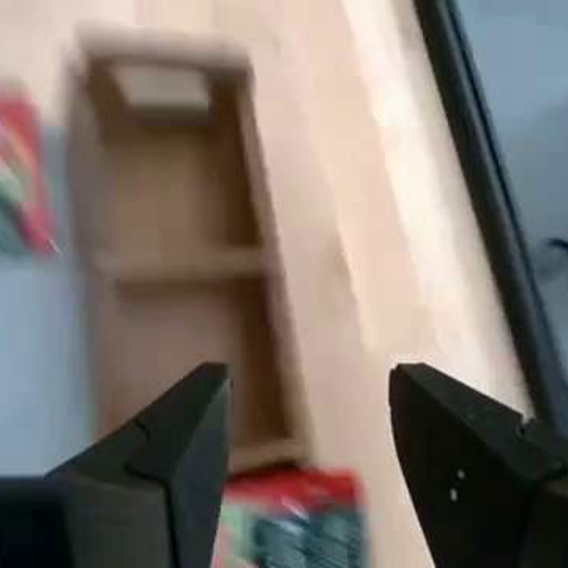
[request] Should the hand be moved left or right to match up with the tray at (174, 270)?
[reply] left
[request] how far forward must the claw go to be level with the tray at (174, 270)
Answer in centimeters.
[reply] 9.1
